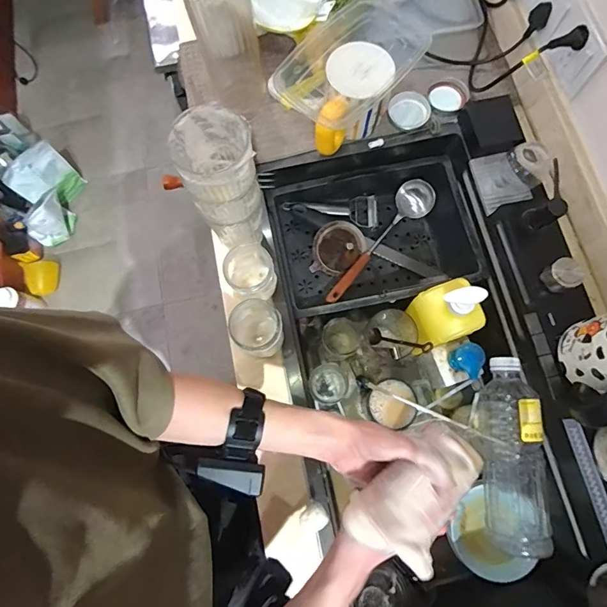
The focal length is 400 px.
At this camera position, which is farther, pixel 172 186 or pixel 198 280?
pixel 198 280

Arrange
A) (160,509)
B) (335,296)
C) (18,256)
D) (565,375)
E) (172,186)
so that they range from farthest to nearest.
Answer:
(18,256) → (335,296) → (172,186) → (565,375) → (160,509)

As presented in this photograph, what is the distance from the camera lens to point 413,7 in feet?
2.306

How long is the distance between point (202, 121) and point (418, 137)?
1.283 feet

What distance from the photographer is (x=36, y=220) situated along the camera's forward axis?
1.285m

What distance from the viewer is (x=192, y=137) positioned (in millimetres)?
418

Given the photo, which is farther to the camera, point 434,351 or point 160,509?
point 434,351

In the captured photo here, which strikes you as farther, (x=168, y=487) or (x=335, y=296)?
(x=335, y=296)

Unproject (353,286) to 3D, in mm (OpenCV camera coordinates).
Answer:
(89, -30, 706)

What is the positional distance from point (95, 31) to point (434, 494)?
2229 mm

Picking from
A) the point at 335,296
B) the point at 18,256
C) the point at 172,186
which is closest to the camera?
the point at 172,186

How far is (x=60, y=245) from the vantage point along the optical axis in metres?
1.433

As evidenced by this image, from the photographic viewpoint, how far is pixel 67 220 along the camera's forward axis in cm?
142.2

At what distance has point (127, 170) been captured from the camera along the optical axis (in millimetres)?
1504

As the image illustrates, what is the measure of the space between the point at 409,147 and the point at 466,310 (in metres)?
0.327

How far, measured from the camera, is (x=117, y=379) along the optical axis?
1.039 feet

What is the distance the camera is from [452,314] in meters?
0.571

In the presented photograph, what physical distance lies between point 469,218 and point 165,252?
1.094m

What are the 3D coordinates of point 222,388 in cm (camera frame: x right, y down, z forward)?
(-8.1, 8.5, 40.2)

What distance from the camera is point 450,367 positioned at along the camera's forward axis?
64.4cm

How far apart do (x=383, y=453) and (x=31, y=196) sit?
4.883 ft

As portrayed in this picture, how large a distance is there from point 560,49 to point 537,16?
74mm

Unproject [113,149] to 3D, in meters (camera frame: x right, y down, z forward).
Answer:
(-0.752, -0.608, 1.579)
